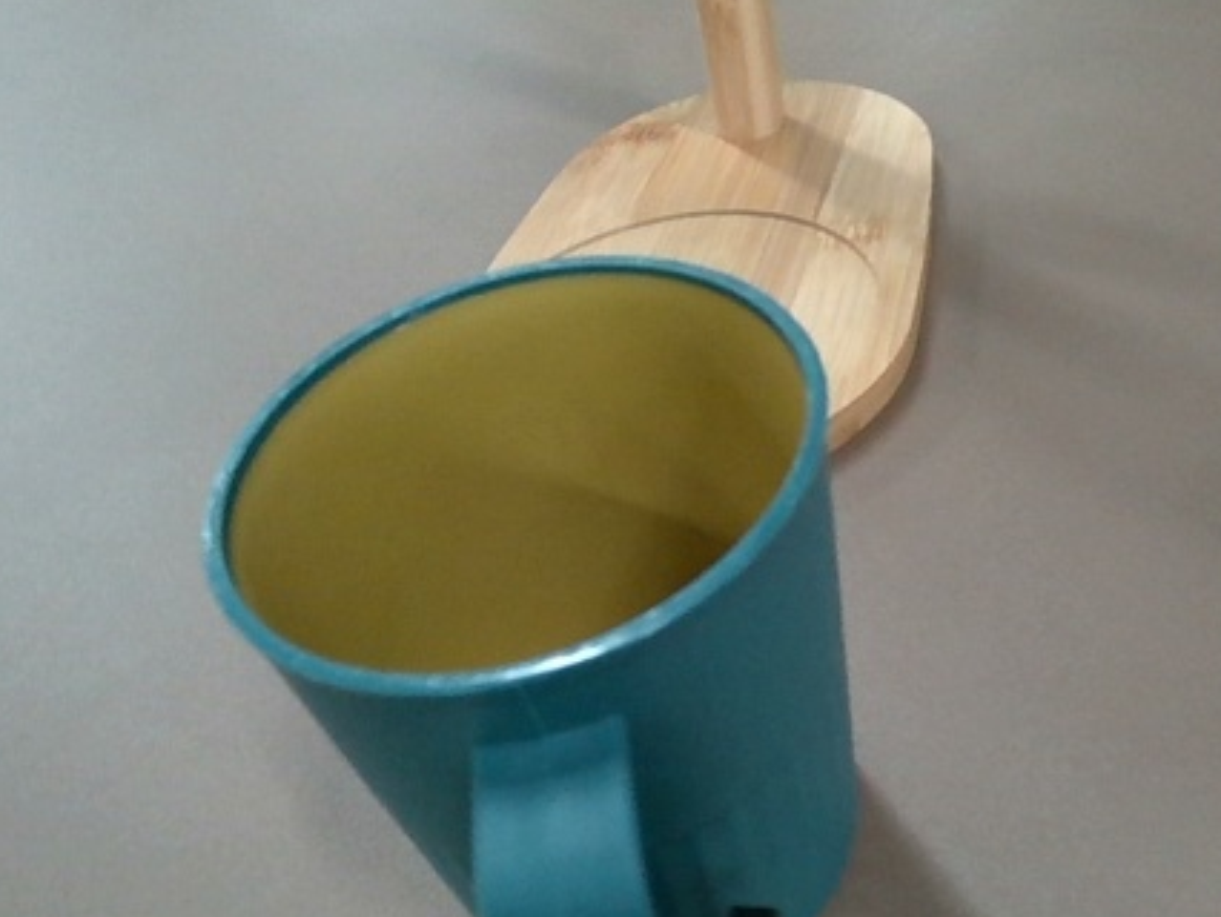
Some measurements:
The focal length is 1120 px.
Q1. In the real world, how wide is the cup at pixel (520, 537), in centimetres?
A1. 6.7 centimetres.

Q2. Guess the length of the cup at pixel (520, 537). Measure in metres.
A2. 0.116 metres.

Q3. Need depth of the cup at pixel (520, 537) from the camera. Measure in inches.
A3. 7.5 inches.

